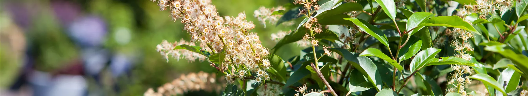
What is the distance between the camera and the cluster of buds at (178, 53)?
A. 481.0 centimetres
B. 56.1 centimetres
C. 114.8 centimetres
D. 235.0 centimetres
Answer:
B.
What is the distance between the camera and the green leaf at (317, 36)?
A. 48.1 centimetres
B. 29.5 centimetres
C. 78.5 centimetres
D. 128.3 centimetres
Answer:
A.
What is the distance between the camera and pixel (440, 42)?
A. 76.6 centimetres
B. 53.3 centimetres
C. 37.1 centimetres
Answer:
B.
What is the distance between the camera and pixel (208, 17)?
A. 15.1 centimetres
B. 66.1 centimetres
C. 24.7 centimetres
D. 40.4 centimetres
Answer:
D.
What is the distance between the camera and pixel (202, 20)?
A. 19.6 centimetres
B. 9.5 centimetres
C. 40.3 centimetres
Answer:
C.
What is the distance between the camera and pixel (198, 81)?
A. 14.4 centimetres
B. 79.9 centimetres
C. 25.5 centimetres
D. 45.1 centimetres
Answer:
B.
